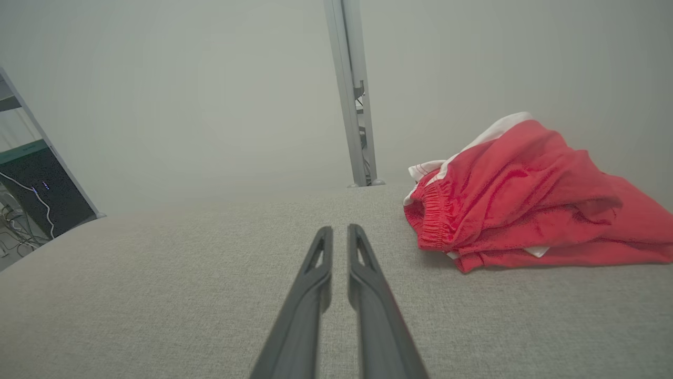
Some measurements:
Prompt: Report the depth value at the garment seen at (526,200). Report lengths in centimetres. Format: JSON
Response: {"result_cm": 21.8}

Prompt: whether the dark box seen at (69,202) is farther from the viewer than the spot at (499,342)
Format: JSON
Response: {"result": true}

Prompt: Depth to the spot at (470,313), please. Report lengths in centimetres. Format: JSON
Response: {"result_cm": 19.7}

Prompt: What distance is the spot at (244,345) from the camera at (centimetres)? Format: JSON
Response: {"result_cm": 20.8}

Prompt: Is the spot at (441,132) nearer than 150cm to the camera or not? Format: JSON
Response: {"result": true}

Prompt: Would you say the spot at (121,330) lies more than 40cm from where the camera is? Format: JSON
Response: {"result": false}

